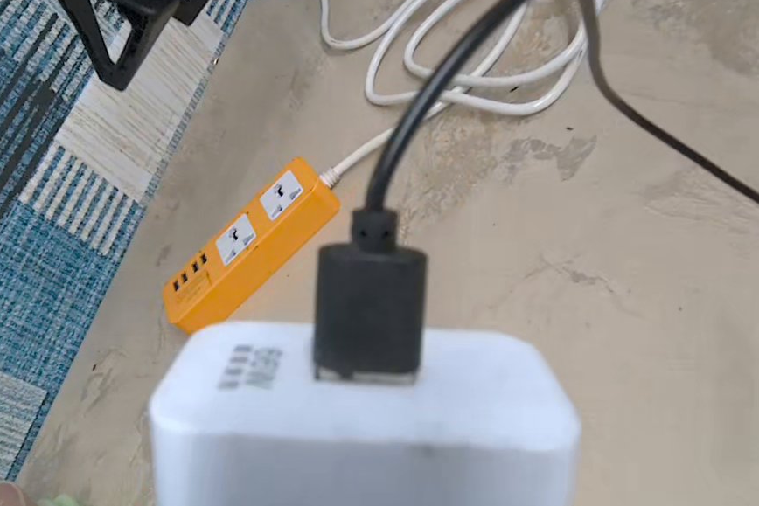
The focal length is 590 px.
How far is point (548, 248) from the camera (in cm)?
34.5
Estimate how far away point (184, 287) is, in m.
0.473
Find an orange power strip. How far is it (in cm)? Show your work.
Position in the image: (290, 211)
Opposite edges: (172, 323), (320, 181)
Size in pixels = √((320 - 172)² + (323 - 181)²) = 205 px
Physical size ≈ 15.6 cm
Depth = focal length × physical size / size in pixels = 590 × 15.6 / 205 = 44.9 cm
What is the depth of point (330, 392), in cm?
6.2
